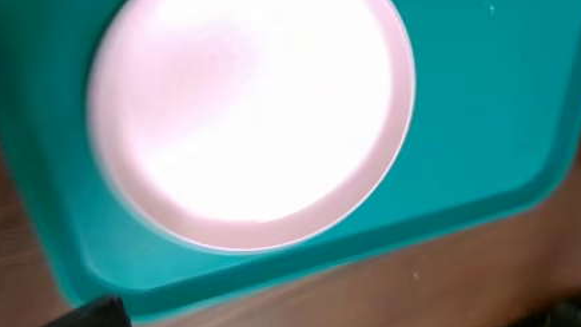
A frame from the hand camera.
From the camera's viewpoint, the farther of point 124,223 and point 529,96 is point 529,96.
The depth of point 297,295 exceeds that of point 95,75 by 0.12 metres.
From the look of it, point 502,162 is 0.36 metres from the camera.
The camera depth at point 374,230 is 0.35 metres.
The photo places point 199,194 at a depth of 0.28 metres.
